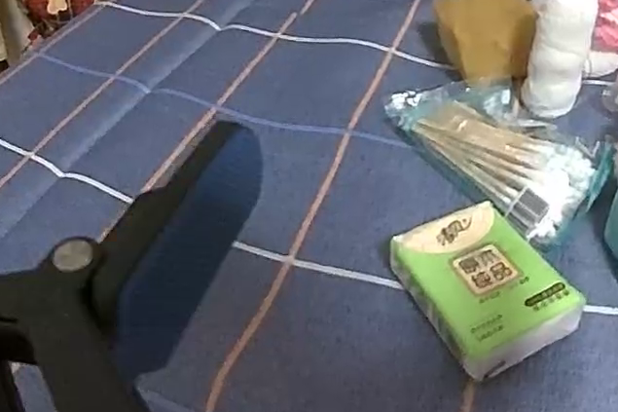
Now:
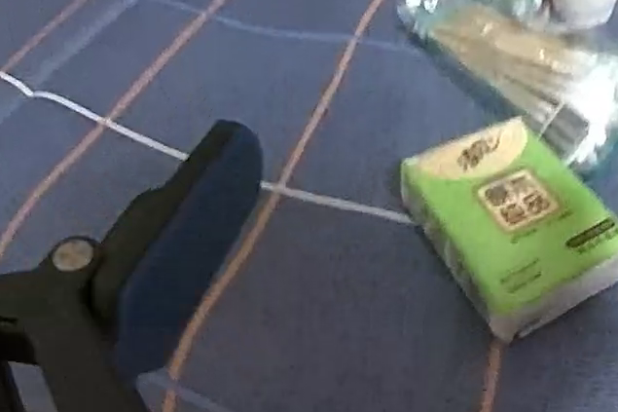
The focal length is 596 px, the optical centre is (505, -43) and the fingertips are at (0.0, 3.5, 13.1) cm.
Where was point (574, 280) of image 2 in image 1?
[531, 331]
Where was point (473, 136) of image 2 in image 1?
[450, 217]
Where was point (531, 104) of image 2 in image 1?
[499, 189]
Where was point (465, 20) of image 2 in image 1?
[444, 117]
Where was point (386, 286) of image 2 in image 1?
[380, 339]
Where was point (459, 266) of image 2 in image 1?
[440, 322]
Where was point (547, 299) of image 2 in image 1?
[509, 346]
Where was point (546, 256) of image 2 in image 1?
[508, 313]
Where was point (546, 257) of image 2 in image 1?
[507, 313]
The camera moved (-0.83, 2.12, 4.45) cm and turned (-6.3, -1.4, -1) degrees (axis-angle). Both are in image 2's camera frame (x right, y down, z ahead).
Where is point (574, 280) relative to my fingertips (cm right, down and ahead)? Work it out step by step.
Match in image 1: (531, 331)
Lens distortion: too large to triangulate
Depth ≈ 15.2 cm
Right of the camera ≈ 2.0 cm
Down from the camera ≈ 9.2 cm
From the fingertips = (right, down, depth) - fingertips = (2.0, 9.2, 15.2) - (0.0, 3.5, 13.1) = (2.0, 5.7, 2.1) cm
Between the fingers? no
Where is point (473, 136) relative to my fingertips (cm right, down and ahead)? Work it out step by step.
Match in image 1: (450, 217)
Lens distortion: too large to triangulate
Depth ≈ 19.9 cm
Right of the camera ≈ -1.1 cm
Down from the camera ≈ 6.2 cm
From the fingertips = (right, down, depth) - fingertips = (-1.1, 6.2, 19.9) - (0.0, 3.5, 13.1) = (-1.1, 2.7, 6.8) cm
Between the fingers? no
